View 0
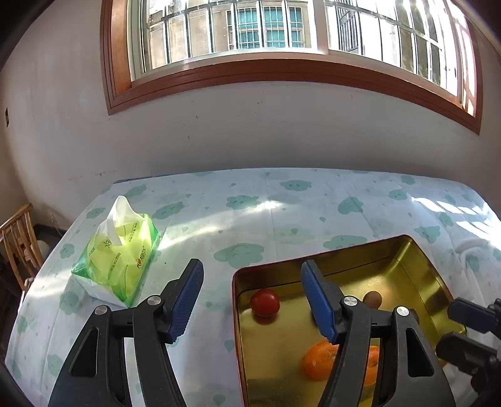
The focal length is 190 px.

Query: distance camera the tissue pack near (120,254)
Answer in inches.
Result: 7.9
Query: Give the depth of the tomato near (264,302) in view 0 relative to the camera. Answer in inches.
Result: 7.0
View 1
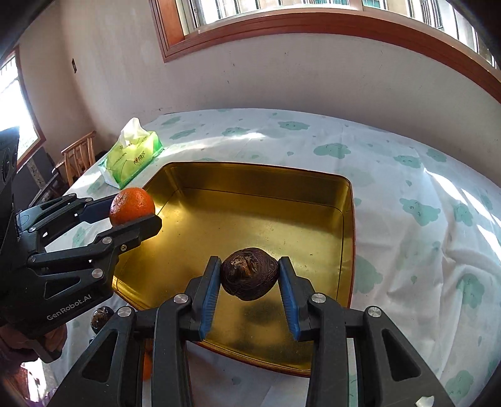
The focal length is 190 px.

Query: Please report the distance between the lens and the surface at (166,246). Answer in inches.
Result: 8.4
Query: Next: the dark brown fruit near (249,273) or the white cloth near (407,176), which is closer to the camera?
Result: dark brown fruit
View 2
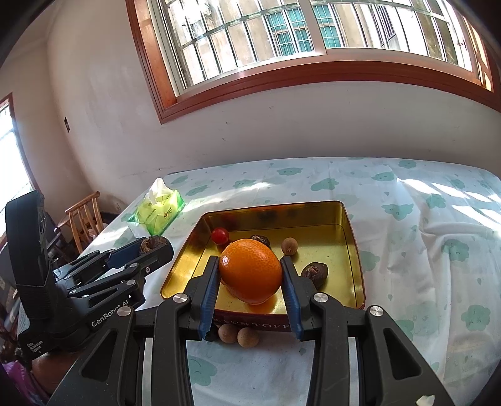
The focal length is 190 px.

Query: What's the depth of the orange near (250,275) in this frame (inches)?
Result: 3.9
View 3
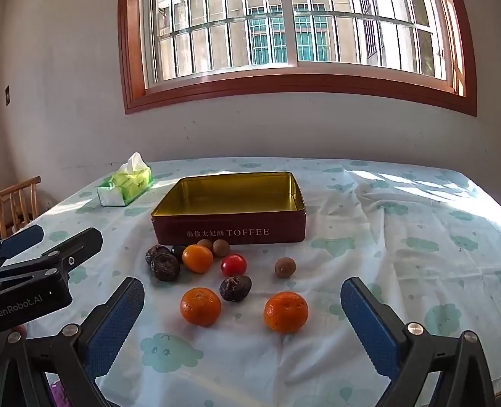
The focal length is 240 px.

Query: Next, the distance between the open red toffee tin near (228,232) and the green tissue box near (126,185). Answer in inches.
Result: 12.6
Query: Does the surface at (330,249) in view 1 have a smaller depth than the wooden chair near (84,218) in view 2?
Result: yes
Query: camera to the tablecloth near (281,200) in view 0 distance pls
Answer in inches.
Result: 14.2
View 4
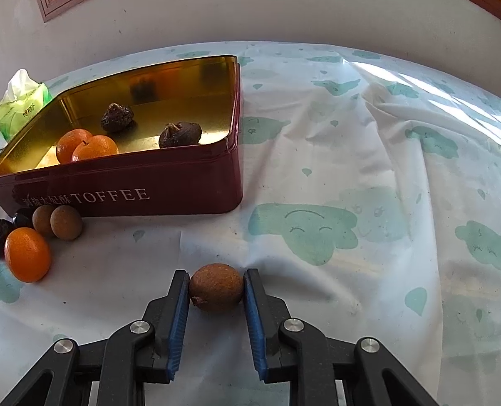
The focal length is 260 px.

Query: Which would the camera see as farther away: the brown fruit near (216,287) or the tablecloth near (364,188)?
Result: tablecloth
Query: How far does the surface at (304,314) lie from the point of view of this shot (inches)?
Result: 4.5
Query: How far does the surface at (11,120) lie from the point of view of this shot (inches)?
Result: 10.4
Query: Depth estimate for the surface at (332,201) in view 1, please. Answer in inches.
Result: 8.0
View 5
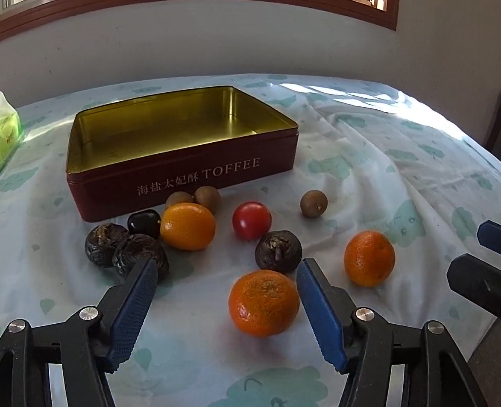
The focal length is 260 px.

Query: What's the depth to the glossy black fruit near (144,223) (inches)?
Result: 7.3
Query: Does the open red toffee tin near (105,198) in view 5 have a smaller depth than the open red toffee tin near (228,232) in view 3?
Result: yes
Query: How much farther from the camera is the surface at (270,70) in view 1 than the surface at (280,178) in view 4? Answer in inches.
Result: 11.4
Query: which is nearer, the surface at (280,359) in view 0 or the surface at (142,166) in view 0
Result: surface at (280,359) in view 0
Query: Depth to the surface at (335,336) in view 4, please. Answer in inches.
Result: 4.2
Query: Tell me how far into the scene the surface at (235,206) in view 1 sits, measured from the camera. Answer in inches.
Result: 9.4
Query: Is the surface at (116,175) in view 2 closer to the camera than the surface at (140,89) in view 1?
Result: no
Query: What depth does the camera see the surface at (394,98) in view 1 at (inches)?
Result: 12.7
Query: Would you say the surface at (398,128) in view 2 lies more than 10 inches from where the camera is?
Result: yes
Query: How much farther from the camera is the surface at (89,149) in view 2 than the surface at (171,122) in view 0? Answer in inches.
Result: 32.9
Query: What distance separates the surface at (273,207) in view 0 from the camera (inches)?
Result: 13.5
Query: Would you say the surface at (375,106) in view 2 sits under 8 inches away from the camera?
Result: no
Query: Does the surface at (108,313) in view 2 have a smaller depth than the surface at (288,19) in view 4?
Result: yes
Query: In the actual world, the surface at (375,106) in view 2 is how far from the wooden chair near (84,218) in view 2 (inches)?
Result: 66.5
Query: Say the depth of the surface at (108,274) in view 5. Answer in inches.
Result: 6.5
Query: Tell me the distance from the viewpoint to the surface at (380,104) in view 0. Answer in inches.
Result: 16.1
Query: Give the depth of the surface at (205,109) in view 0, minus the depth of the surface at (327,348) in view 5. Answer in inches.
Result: 16.8
